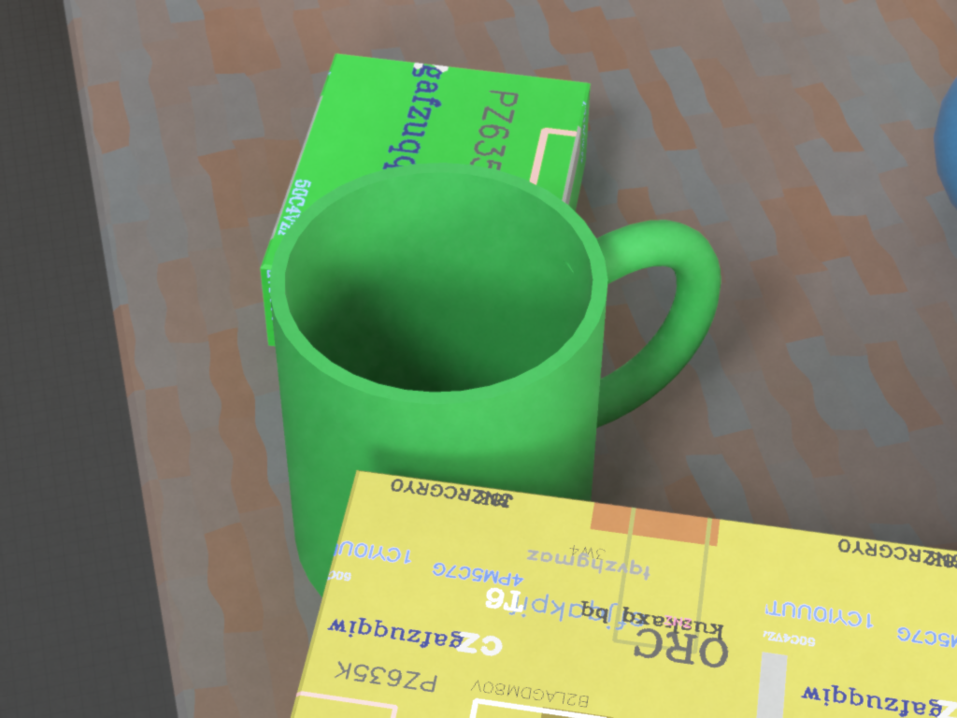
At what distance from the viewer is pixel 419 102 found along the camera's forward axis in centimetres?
51.6

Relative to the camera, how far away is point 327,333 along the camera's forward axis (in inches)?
17.29

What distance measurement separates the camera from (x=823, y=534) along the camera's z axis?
14.50 inches

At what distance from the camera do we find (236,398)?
485 millimetres

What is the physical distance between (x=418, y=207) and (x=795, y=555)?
0.384ft

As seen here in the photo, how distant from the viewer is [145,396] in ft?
1.593

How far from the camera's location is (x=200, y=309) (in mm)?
505

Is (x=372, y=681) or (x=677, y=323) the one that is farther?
(x=677, y=323)

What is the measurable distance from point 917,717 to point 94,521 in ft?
4.260

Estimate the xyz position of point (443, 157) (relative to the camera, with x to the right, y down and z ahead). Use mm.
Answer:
(-9, -51, 502)

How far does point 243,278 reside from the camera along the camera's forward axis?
0.513m

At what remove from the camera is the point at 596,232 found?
0.525 m

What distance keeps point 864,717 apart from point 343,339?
6.15 inches

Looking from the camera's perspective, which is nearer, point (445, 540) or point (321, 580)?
point (445, 540)

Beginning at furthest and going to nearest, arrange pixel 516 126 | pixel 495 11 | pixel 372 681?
pixel 495 11
pixel 516 126
pixel 372 681

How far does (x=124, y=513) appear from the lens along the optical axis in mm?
1587

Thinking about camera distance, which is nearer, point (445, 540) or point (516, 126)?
point (445, 540)

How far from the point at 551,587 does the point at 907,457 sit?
146mm

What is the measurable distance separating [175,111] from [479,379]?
0.143m

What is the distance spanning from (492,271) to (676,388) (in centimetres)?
7.1

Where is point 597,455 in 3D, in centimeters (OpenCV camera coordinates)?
(2.8, 2.3, 47.4)

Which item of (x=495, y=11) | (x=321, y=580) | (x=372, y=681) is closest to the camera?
(x=372, y=681)

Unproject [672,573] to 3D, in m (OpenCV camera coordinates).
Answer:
(0.035, 0.039, 0.362)
